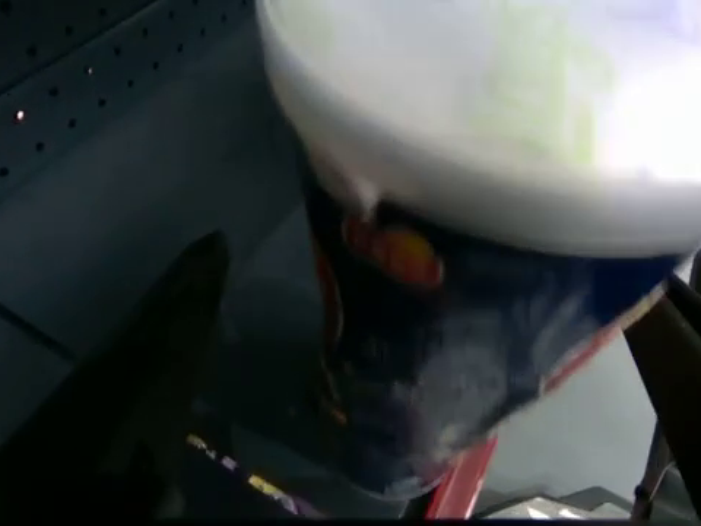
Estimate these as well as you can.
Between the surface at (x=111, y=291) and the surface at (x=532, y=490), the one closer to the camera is the surface at (x=111, y=291).
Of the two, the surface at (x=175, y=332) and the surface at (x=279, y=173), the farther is the surface at (x=279, y=173).
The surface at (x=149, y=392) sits 3.4 inches from the camera.
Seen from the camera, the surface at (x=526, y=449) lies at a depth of 43.1 inches.
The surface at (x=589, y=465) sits 41.8 inches from the camera.
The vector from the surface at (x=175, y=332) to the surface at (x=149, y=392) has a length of 0.6 inches.
